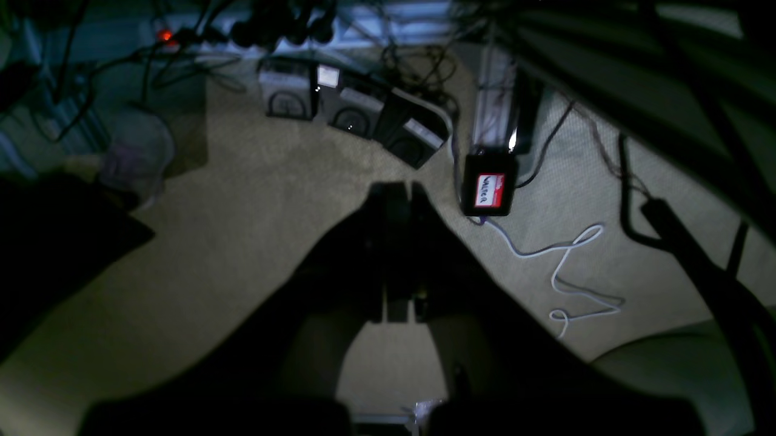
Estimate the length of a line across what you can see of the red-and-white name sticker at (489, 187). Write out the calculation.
True size ≈ 6.6 cm
Endpoints: (488, 207), (490, 174)
Size in pixels = √((490 - 488)² + (207 - 174)²) = 33 px
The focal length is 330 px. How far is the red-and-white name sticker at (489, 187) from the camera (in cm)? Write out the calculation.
Distance from the camera = focal length × true size / size in pixels = 330 × 6.6 / 33 = 66.0 cm
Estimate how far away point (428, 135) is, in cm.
57.4
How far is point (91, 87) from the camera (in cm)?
52.4
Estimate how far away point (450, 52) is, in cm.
51.7
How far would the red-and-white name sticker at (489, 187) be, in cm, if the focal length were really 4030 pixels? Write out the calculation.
Distance from the camera = focal length × true size / size in pixels = 4030 × 6.6 / 33 = 806.0 cm
